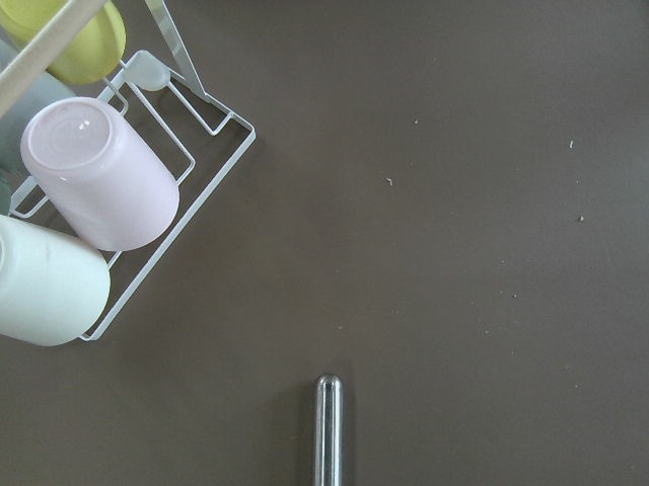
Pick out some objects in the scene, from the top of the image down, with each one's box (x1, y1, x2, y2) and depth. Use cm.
- yellow cup: [0, 0, 126, 84]; 32.8 cm
- white metal rack: [10, 0, 256, 341]; 40.5 cm
- light blue cup: [0, 39, 75, 174]; 30.5 cm
- pink cup: [21, 97, 179, 251]; 26.0 cm
- white cup: [0, 216, 110, 346]; 27.1 cm

